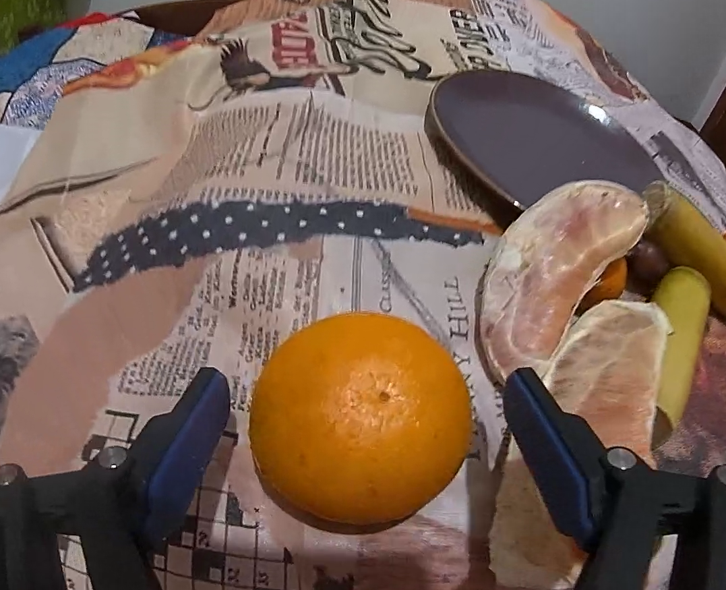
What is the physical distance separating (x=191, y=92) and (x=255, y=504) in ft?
0.876

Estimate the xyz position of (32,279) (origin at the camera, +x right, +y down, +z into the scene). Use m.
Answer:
(-0.166, -0.004, 0.160)

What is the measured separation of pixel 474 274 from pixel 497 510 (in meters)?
0.105

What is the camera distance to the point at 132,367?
0.455 ft

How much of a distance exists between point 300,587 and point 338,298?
0.344 feet

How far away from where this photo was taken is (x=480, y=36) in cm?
42.0

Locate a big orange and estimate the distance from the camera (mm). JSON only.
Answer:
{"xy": [361, 416], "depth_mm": 96}

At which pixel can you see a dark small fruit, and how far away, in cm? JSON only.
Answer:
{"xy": [648, 257], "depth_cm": 18.0}

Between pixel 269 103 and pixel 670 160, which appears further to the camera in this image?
pixel 670 160

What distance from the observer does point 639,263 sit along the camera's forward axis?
0.183 meters

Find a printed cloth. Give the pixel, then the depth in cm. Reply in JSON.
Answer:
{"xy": [260, 152], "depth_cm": 20.0}

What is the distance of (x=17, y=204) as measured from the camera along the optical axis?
201mm

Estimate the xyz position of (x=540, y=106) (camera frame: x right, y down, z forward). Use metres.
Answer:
(0.144, -0.150, 0.288)

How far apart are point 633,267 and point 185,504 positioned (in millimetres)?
220

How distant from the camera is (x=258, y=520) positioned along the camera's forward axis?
0.113m

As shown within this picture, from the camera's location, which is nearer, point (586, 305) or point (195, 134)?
point (586, 305)

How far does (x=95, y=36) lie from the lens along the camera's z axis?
60.8cm

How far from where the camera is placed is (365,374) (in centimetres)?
10.1

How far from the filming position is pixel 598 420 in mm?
111

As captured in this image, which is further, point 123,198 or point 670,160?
point 670,160
